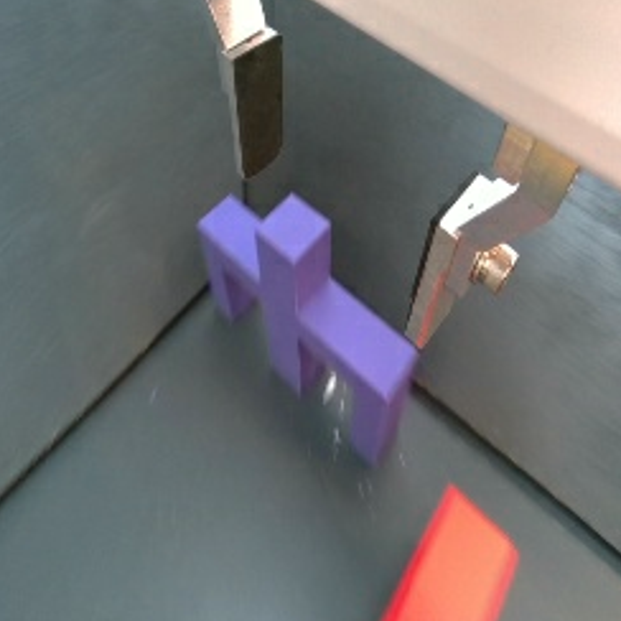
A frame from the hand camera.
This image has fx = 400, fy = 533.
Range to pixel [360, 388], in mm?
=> about 219 mm
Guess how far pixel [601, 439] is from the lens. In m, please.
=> about 0.229 m
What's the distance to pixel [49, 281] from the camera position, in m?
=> about 0.260 m
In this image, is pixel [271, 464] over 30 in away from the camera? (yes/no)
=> no
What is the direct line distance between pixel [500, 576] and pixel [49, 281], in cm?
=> about 28.6 cm
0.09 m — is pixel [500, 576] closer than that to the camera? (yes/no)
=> no
